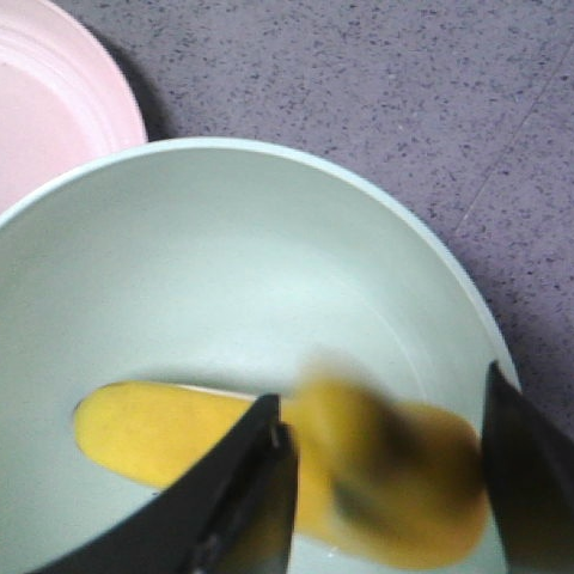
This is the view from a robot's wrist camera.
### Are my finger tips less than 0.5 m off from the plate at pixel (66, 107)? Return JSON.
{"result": true}

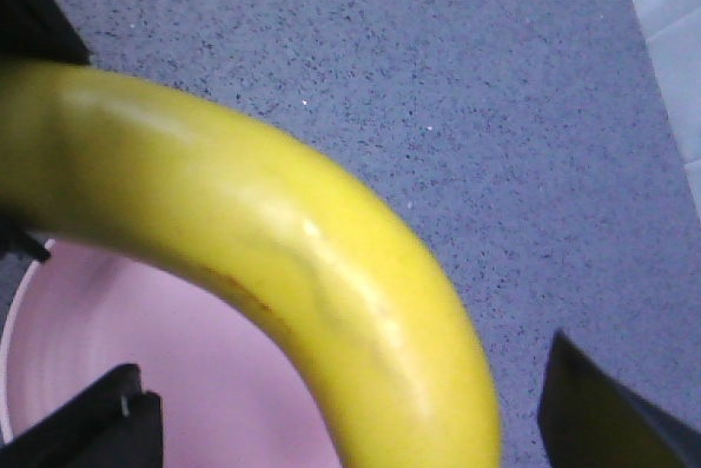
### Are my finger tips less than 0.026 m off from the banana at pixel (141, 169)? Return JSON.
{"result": false}

